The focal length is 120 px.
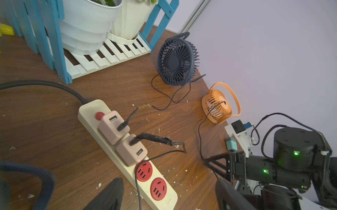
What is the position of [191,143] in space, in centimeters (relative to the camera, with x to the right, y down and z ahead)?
(7.3, 9.1, 38.1)

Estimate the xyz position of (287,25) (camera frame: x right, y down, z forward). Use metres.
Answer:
(0.439, -0.307, 0.439)

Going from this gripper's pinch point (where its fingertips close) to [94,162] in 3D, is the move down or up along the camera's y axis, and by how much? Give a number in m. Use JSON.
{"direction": "down", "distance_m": 0.034}

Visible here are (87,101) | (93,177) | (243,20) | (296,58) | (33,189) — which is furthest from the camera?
(243,20)

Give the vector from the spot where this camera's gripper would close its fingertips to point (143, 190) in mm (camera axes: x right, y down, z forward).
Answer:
(-45, 81, 120)

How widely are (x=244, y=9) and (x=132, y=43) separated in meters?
0.500

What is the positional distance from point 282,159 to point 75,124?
1.369ft

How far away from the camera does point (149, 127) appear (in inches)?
12.40

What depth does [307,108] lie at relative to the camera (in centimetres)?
45.9

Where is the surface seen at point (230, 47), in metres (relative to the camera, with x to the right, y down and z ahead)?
(0.294, -0.297, 0.569)

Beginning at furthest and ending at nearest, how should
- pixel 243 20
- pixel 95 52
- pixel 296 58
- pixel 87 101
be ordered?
pixel 243 20
pixel 296 58
pixel 95 52
pixel 87 101

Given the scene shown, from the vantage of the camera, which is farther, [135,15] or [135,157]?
[135,15]

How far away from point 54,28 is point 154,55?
0.338 metres

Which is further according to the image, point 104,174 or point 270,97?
point 270,97

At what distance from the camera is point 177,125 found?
377mm

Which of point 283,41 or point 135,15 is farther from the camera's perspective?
point 283,41

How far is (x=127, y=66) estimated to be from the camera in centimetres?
35.4

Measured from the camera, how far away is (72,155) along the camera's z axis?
0.203 metres

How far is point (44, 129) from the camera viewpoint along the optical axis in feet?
0.641

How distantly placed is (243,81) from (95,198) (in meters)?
0.663

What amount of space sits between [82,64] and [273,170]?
18.59 inches

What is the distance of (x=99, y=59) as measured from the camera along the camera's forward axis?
11.10 inches

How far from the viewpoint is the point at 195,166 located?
1.163 feet

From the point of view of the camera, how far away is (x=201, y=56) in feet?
2.161

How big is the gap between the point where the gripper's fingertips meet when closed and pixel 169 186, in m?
0.182

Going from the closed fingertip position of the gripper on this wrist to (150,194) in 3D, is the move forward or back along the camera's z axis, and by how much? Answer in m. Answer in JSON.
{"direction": "forward", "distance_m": 0.123}

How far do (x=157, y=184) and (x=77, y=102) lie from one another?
222 millimetres
